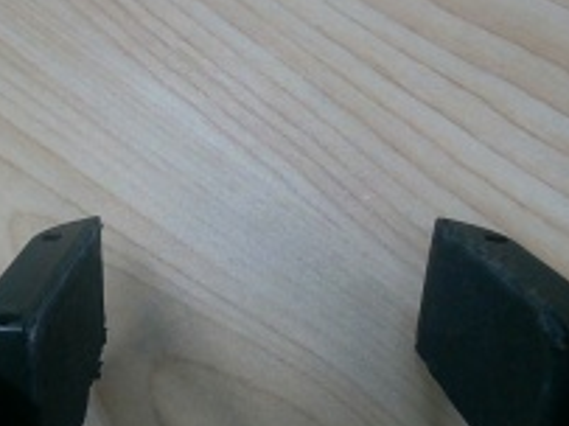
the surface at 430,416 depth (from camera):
10.7 centimetres
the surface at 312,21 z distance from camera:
15.9 centimetres
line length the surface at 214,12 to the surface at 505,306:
11.3 centimetres
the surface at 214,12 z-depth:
16.0 centimetres
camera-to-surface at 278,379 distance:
10.9 centimetres
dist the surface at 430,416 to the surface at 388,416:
0.7 centimetres
